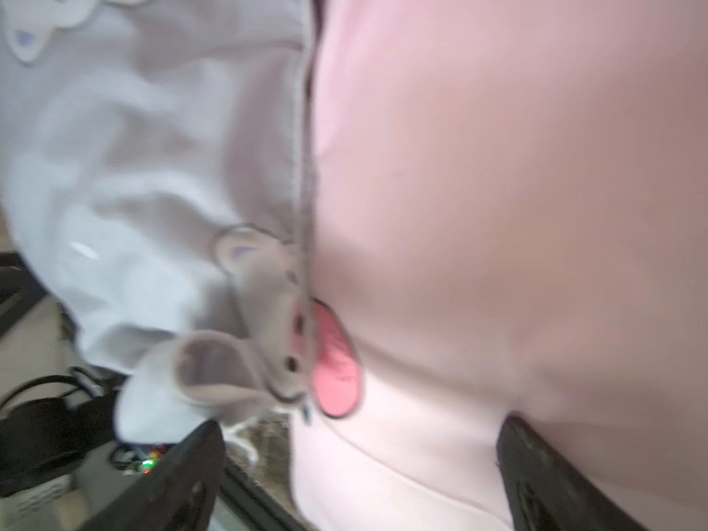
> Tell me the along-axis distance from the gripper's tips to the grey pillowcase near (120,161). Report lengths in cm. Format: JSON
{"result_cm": 4.7}
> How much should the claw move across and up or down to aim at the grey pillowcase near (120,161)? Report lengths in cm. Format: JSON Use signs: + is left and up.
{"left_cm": 8.6, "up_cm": 7.1}
